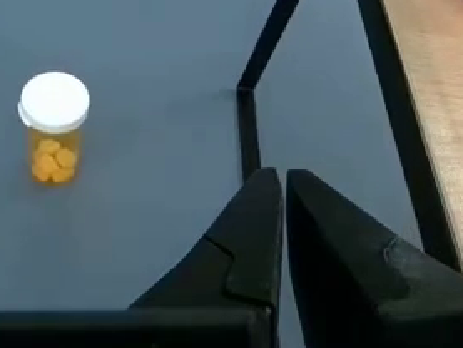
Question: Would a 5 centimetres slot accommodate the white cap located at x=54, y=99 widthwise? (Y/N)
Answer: Y

